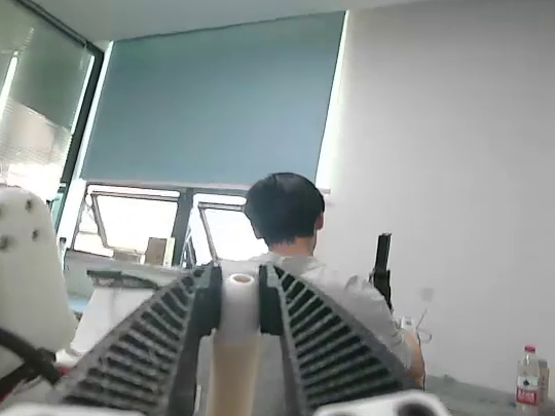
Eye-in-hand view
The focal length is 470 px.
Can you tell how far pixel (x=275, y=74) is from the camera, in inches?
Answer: 97.9 inches
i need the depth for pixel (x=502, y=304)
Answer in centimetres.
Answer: 180.1 centimetres
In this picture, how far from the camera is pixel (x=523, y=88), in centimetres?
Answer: 191.1 centimetres
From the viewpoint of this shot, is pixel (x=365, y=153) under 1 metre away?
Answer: no
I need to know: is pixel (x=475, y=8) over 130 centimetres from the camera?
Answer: yes
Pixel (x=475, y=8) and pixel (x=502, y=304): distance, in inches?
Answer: 50.7 inches
